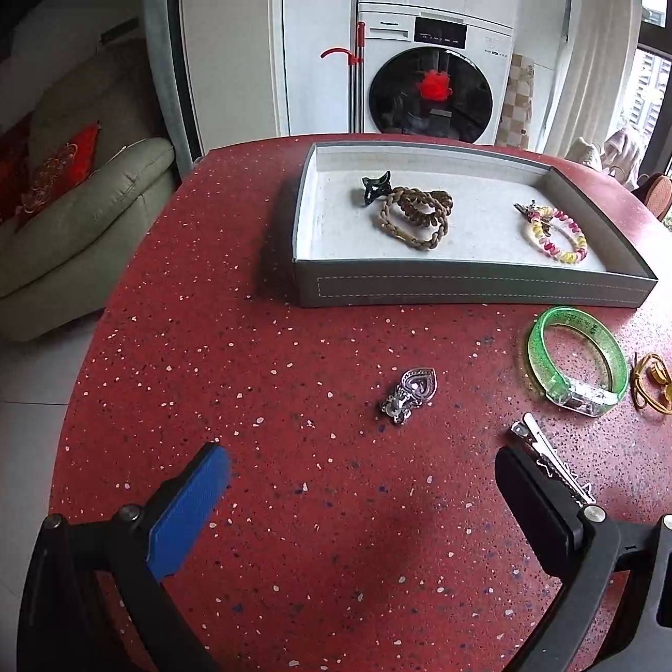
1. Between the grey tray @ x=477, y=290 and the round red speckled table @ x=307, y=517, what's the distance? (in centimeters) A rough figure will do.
16
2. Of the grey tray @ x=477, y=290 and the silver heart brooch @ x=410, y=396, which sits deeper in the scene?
grey tray
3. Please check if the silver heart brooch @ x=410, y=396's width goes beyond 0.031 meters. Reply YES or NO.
NO
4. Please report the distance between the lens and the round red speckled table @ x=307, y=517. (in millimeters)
125
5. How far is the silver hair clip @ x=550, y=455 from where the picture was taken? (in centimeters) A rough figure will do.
13
